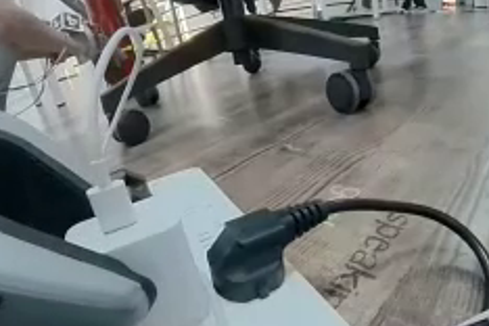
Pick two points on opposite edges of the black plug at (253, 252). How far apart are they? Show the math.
Real span ≈ 4.8 cm
Opposite edges: (224, 298), (283, 209)
Span in pixels = sqrt((283 - 224)^2 + (298 - 209)^2) = 107 px
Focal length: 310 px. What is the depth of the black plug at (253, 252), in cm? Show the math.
Depth = focal length * real span / span in pixels = 310 * 4.8 / 107 = 13.9 cm
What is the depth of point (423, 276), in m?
0.157
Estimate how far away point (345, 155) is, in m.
0.312
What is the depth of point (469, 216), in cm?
18.8
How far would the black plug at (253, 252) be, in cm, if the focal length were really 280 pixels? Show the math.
Depth = focal length * real span / span in pixels = 280 * 4.8 / 107 = 12.6 cm
